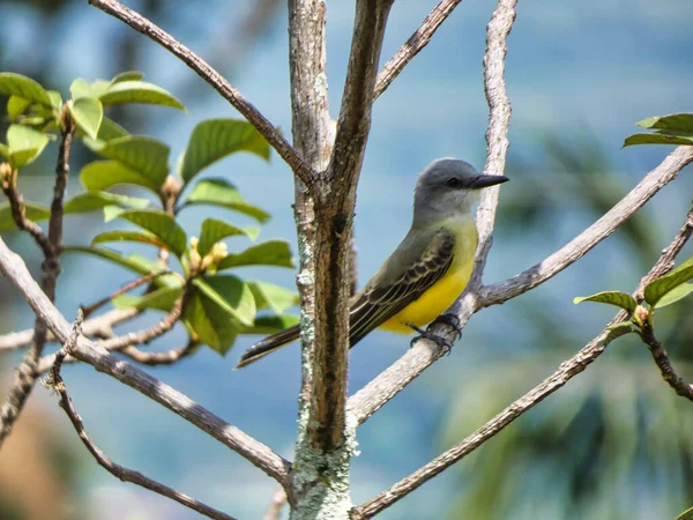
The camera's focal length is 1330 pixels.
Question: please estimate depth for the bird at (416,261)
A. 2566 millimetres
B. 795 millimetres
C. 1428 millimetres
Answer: B.

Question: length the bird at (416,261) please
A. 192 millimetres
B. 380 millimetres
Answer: A.

